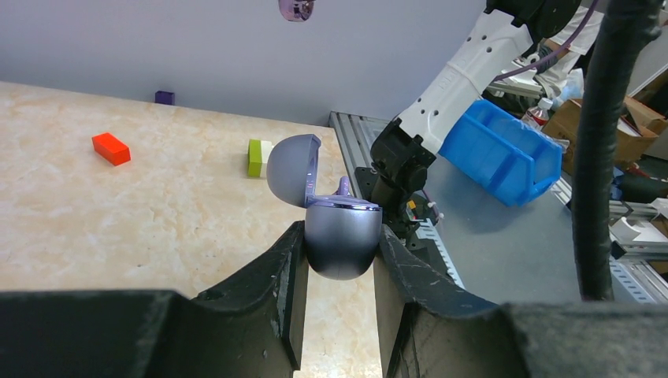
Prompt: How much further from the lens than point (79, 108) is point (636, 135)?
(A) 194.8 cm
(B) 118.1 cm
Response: (A) 194.8 cm

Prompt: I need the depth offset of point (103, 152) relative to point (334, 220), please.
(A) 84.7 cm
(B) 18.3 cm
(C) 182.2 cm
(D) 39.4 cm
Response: (D) 39.4 cm

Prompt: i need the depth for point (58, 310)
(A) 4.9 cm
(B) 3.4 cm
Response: (B) 3.4 cm

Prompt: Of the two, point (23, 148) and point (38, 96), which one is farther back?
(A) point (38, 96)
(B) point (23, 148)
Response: (A) point (38, 96)

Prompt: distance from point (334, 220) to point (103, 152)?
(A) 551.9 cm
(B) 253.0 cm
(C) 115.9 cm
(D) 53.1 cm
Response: (D) 53.1 cm

